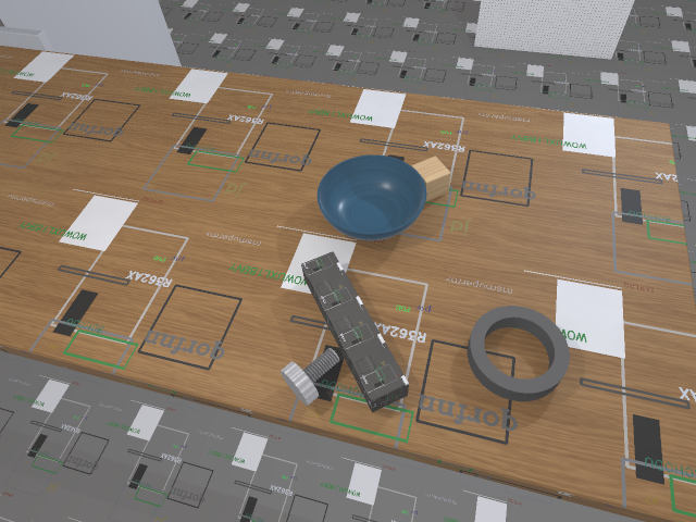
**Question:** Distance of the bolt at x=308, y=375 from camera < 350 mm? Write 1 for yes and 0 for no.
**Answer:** 0

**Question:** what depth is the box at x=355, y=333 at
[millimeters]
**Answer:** 569

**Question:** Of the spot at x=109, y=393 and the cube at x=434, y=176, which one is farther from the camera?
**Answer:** spot at x=109, y=393

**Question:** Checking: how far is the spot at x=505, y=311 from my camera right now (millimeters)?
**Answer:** 587

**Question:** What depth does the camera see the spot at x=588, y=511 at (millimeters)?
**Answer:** 1298

